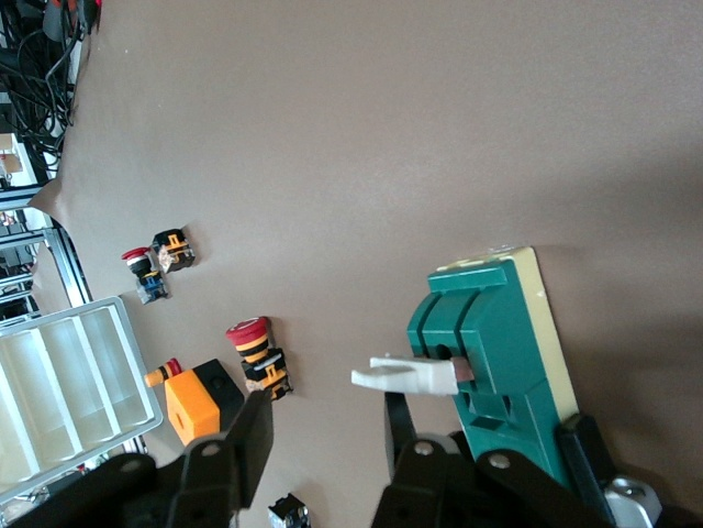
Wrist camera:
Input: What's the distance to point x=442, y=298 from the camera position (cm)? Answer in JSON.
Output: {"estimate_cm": 18.9}
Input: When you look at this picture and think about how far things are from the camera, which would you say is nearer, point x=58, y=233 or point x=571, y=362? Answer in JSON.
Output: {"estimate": "point x=571, y=362"}
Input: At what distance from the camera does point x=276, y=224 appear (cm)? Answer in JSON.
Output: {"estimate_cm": 33.8}
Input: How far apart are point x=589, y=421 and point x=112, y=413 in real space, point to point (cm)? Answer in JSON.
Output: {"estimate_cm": 91.8}
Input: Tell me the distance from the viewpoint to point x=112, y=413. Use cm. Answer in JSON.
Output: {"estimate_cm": 84.5}
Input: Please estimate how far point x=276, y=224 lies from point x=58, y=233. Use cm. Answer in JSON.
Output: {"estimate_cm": 161.8}
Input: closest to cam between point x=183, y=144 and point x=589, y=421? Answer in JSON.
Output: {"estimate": "point x=589, y=421"}
